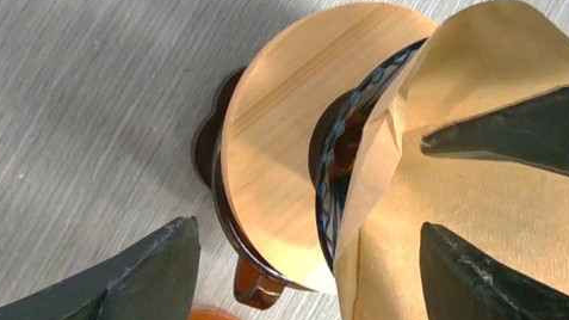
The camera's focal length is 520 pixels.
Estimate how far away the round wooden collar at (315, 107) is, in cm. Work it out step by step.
Actual size ~ 10.2 cm
Opposite edges: (261, 253), (355, 4)
Size in pixels = sqrt((355 - 261)**2 + (253 - 4)**2) = 266 px
Depth = focal length * actual size / size in pixels = 520 * 10.2 / 266 = 19.9 cm
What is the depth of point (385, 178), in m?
0.129
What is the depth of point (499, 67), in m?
0.141
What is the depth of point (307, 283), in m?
0.208
